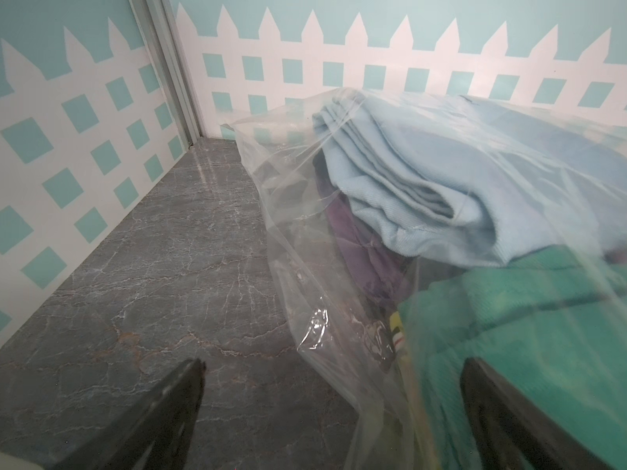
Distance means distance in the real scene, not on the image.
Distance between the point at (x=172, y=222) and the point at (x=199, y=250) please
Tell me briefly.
61 mm or so.
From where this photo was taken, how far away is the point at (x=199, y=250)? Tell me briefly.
Maybe 272 mm.
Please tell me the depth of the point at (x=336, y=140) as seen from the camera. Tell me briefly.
Close to 254 mm.
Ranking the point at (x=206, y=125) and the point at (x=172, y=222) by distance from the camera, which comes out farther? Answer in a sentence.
It would be the point at (x=206, y=125).
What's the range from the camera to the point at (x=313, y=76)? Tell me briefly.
Looks like 381 mm.
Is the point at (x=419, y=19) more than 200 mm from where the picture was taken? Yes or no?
Yes
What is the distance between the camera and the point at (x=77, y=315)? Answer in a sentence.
The point at (x=77, y=315) sits about 228 mm away.
